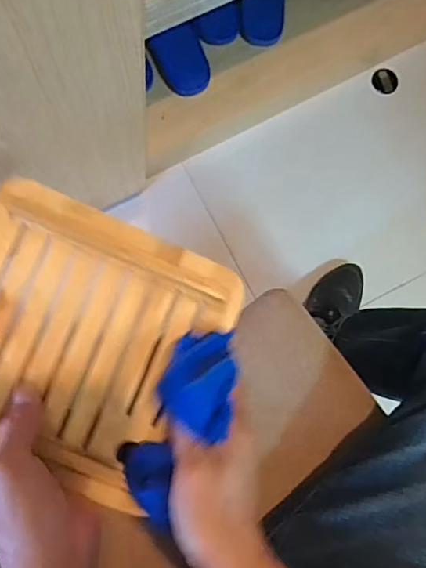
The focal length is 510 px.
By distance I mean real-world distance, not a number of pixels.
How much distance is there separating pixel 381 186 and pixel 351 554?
33.53 inches

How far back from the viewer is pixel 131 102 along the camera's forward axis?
0.69 metres

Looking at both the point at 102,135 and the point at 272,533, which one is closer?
the point at 272,533

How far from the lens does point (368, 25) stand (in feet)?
3.71

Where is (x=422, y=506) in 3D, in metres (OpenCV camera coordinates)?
(0.179, 0.190, 0.415)

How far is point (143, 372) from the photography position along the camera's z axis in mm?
354

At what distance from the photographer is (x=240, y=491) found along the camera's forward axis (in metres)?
0.30

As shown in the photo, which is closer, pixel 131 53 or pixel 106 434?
pixel 106 434

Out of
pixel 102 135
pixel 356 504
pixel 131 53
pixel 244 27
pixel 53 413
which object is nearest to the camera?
pixel 53 413

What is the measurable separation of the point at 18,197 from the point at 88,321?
0.10 meters

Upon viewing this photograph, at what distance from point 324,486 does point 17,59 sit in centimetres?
49.9

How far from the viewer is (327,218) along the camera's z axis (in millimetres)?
1064

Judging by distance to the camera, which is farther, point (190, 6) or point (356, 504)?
point (190, 6)

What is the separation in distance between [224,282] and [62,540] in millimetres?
201

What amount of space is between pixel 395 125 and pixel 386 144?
0.05m

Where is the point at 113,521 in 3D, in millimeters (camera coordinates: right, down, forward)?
(-94, 225, 456)

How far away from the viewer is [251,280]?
40.65 inches

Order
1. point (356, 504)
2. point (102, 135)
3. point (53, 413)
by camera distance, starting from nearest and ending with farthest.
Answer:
1. point (53, 413)
2. point (356, 504)
3. point (102, 135)

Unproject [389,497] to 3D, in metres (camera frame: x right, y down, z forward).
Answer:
(0.154, 0.186, 0.424)

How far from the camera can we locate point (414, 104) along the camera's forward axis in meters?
1.14

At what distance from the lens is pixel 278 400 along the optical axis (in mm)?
509

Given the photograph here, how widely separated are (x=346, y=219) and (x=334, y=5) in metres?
0.42

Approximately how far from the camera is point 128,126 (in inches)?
29.14
